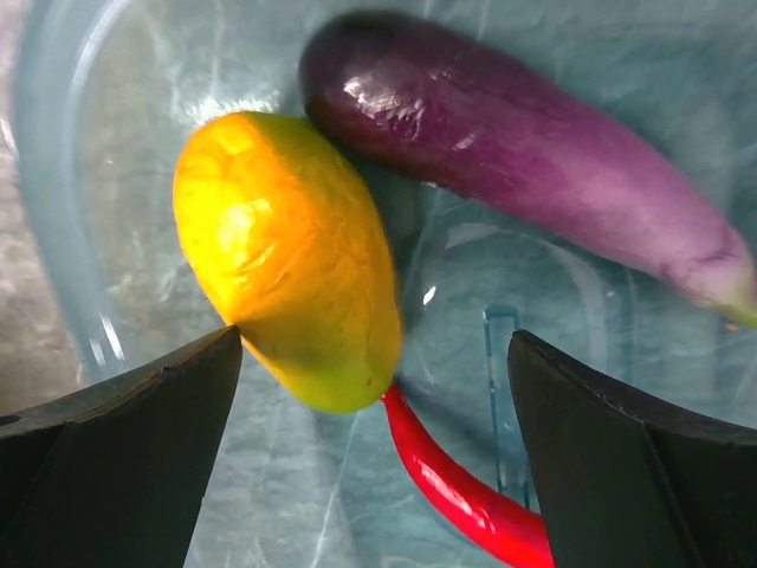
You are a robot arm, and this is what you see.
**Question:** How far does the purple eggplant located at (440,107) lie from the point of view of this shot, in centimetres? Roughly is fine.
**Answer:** 12 cm.

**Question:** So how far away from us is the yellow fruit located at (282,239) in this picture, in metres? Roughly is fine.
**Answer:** 0.13 m.

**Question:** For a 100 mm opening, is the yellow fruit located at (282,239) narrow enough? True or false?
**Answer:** True.

